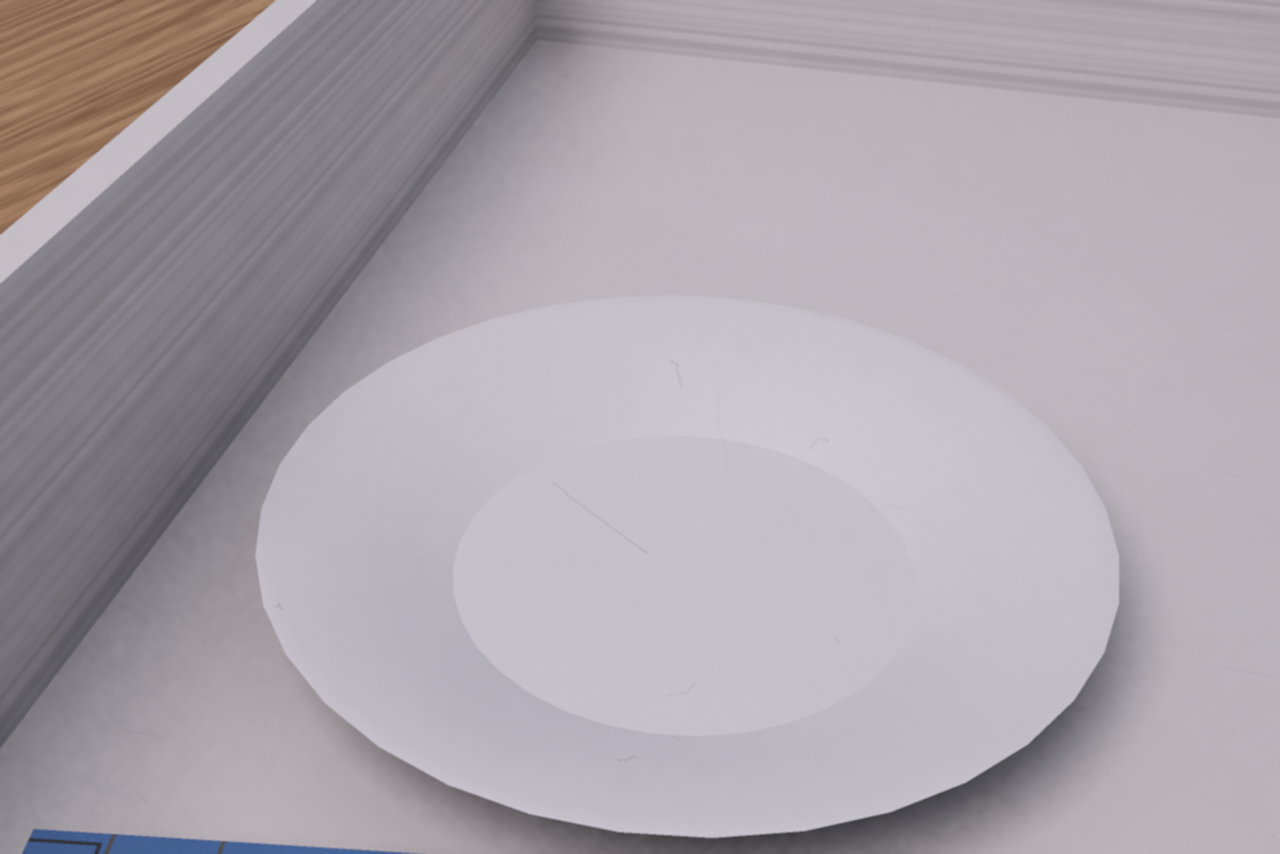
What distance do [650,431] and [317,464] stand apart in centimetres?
7.0

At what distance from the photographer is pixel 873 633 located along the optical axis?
0.942ft

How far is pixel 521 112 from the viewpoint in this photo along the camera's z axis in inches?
18.73

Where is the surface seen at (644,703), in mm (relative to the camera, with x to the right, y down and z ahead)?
(1, 46, 272)

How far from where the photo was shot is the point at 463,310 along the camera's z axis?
383mm

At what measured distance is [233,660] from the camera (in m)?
0.28

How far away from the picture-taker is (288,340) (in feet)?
1.18

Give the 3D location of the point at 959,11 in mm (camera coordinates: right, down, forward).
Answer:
(95, -124, 486)

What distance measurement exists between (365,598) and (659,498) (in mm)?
65

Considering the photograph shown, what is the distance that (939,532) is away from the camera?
0.31m

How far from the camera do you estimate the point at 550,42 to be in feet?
1.71

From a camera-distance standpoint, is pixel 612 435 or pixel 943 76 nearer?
pixel 612 435

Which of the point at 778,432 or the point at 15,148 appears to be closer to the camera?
the point at 778,432

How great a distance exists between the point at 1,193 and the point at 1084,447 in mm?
287

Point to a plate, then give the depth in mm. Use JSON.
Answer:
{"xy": [687, 566], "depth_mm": 301}

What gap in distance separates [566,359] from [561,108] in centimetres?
15.8

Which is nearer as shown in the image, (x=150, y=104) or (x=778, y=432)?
(x=778, y=432)

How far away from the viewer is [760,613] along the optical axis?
291 mm
